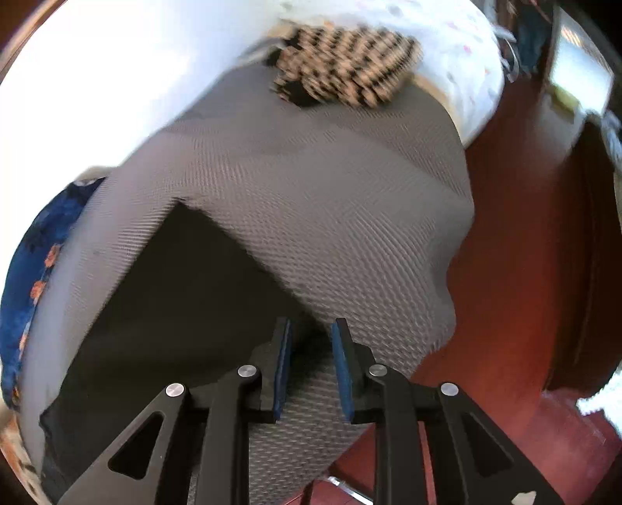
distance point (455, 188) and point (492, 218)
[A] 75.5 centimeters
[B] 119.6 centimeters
A
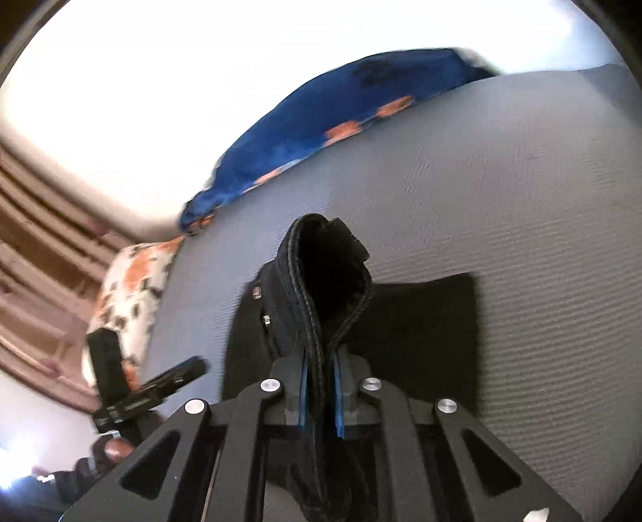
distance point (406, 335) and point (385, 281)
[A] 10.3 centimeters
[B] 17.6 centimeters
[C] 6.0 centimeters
C
